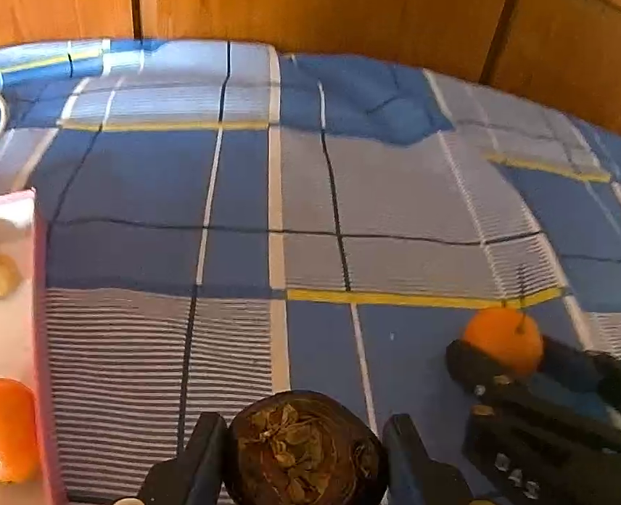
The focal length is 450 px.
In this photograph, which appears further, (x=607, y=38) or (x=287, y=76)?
(x=607, y=38)

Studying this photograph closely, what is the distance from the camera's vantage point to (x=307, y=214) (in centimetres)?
27.0

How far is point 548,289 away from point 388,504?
165mm

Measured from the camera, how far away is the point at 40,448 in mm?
117

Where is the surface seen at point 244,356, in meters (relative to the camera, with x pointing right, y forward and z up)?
(-0.029, 0.193, -0.046)

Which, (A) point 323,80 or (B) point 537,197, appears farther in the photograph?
(A) point 323,80

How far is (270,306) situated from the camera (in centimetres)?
21.7

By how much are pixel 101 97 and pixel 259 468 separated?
33.6cm

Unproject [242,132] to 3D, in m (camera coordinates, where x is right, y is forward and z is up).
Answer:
(-0.050, 0.321, 0.090)

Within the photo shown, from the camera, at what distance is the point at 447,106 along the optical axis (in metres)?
0.393

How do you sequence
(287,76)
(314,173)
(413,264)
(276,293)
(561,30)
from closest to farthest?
(276,293) → (413,264) → (314,173) → (287,76) → (561,30)

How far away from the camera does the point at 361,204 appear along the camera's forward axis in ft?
0.924

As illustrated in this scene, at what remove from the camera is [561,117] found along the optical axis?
439 mm

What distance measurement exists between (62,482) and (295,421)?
4.04 inches

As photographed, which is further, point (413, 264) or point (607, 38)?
point (607, 38)

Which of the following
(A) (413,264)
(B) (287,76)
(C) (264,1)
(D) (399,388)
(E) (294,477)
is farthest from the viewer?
(C) (264,1)

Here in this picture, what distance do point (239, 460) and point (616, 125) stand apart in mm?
672

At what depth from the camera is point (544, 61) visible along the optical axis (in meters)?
0.458

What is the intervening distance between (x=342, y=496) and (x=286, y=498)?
0.52 inches

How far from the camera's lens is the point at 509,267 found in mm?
258

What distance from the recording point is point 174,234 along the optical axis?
0.242 m

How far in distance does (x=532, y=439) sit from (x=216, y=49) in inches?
15.73

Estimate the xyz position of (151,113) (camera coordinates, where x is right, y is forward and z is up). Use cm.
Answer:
(-12.3, 32.4, 11.2)
